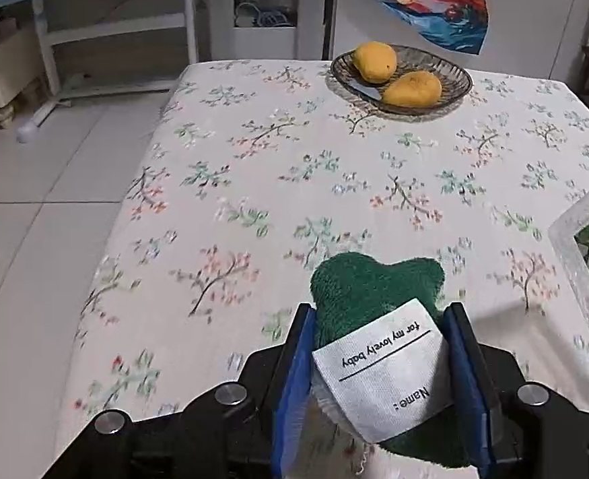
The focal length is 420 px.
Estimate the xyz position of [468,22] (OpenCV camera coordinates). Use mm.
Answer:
(499, -650, 1040)

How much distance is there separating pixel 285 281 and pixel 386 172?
0.133 meters

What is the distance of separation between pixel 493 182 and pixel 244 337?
0.766 ft

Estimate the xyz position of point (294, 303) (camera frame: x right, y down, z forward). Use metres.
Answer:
(-0.001, 0.037, 0.238)

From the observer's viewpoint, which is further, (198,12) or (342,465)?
(198,12)

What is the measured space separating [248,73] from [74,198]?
2.481 feet

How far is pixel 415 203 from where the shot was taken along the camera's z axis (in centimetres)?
29.5

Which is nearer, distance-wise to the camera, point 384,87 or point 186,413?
point 186,413

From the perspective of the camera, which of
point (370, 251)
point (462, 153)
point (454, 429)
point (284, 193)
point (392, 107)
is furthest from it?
point (392, 107)

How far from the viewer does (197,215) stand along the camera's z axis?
11.30 inches

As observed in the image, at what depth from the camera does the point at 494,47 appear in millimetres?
1146

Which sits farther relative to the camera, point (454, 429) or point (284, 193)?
point (284, 193)

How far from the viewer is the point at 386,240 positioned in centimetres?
27.0

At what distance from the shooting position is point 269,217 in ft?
0.939

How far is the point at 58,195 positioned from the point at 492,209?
1057 mm

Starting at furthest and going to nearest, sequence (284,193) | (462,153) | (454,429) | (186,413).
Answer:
(462,153)
(284,193)
(454,429)
(186,413)

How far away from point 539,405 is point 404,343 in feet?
0.131

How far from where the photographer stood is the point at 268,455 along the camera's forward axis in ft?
0.228

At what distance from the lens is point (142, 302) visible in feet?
0.775

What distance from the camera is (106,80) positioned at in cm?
139.1

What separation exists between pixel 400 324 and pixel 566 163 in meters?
0.335

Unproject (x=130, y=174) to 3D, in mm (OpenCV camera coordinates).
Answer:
(-442, -163, 1037)

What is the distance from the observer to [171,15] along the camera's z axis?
3.766 feet
